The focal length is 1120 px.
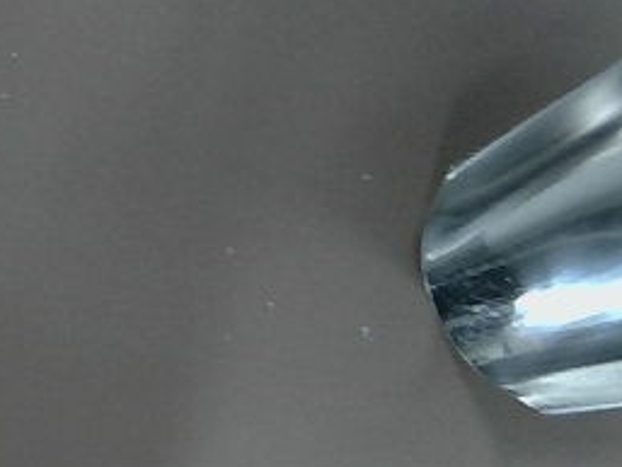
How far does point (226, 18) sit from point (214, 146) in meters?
0.037

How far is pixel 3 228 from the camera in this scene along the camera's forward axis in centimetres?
31.0

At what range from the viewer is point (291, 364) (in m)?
0.315

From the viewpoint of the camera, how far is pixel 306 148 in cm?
31.7

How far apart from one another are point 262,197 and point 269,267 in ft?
0.065

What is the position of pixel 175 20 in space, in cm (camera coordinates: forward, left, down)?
(31.6, 3.8, -6.1)

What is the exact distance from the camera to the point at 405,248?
0.318 m

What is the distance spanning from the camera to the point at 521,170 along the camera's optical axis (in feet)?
1.003

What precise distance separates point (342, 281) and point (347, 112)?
48mm

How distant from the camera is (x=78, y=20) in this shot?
314 mm

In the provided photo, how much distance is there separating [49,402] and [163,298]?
0.143 feet

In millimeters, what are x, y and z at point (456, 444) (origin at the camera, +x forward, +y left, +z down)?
(317, -40, 58)

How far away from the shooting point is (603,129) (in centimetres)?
30.3

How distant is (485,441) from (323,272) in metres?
0.065

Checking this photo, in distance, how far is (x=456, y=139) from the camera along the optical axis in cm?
32.1

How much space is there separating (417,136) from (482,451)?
0.292ft

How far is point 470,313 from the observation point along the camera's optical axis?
12.21 inches

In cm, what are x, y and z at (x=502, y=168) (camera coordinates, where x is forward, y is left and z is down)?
(30.6, -5.0, -1.7)
